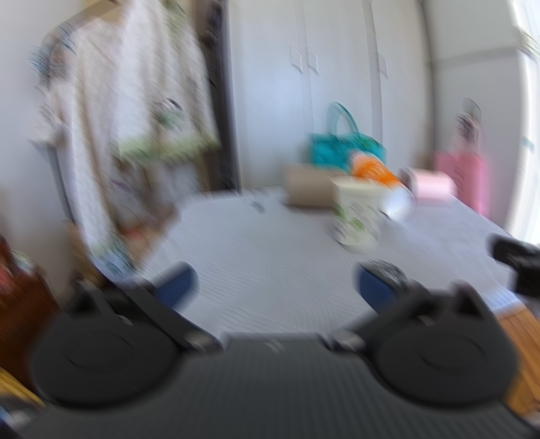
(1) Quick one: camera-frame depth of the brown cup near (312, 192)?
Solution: Close to 42.8 cm.
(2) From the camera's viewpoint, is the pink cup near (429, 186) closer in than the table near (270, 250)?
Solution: no
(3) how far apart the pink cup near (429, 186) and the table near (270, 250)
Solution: It's about 35.7 cm.
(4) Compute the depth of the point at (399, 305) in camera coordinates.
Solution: Looks like 7.5 cm.
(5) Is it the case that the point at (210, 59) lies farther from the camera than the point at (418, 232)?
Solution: yes
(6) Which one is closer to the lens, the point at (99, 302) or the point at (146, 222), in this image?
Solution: The point at (99, 302) is nearer.
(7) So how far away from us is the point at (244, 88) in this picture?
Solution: Around 102.1 cm.
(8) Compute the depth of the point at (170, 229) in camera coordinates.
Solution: 39.9 cm, roughly.
